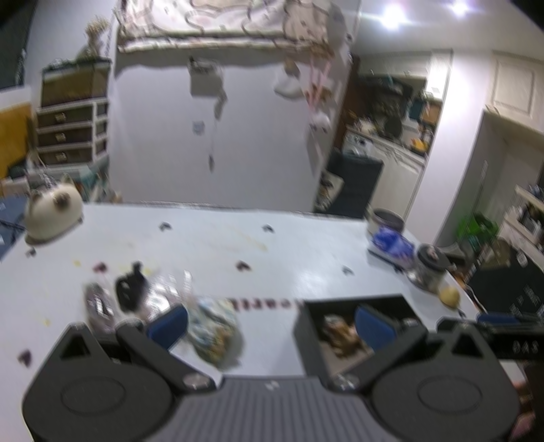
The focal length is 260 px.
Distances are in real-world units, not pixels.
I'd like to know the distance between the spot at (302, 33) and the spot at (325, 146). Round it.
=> about 61 cm
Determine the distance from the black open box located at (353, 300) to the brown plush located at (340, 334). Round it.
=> about 6 cm
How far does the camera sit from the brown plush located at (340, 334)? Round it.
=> about 35 cm
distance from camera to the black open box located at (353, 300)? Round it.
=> about 37 cm
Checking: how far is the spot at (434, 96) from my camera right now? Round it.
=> about 153 cm
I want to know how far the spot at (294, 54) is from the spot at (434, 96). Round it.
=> about 145 cm
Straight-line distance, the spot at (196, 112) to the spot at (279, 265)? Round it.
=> about 92 cm
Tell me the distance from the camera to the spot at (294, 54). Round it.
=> about 92 cm
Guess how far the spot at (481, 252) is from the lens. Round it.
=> about 141 cm
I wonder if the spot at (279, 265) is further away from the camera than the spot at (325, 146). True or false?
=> false
